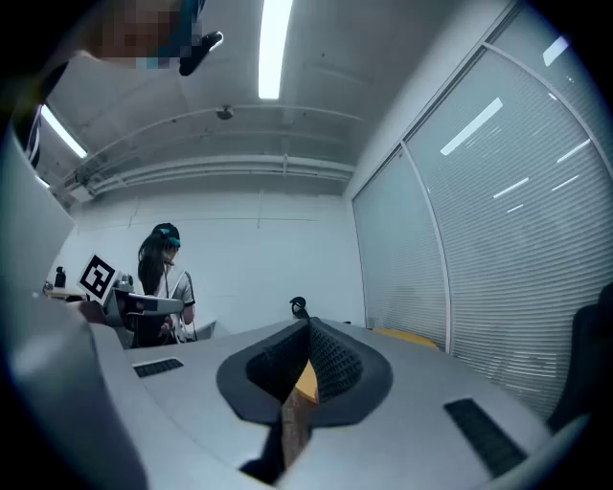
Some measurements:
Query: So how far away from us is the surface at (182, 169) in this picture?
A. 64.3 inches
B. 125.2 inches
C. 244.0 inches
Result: A
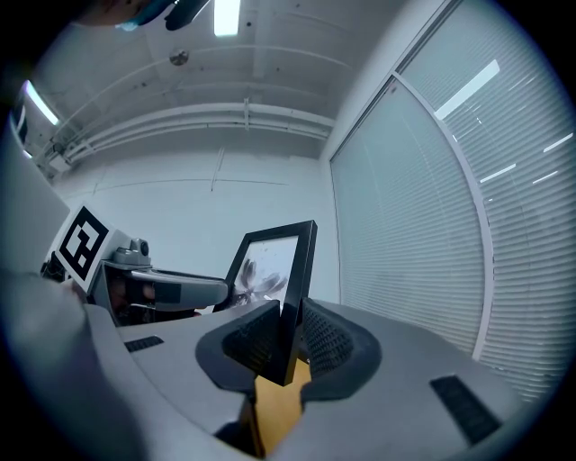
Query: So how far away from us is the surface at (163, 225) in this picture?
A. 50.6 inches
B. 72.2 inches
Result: A
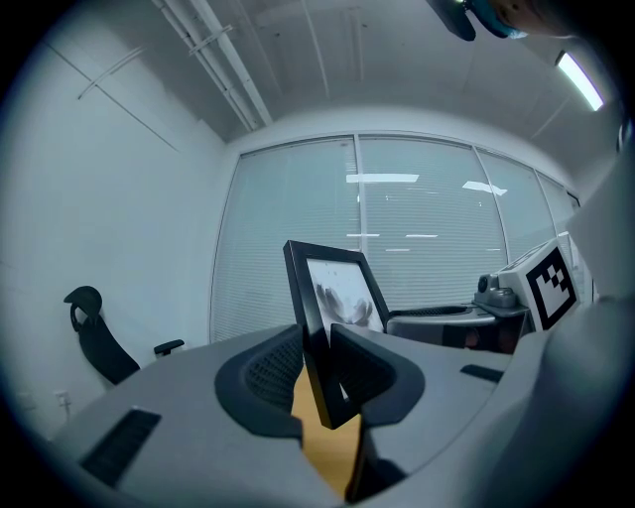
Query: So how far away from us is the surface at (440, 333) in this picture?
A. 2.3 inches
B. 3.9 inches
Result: B
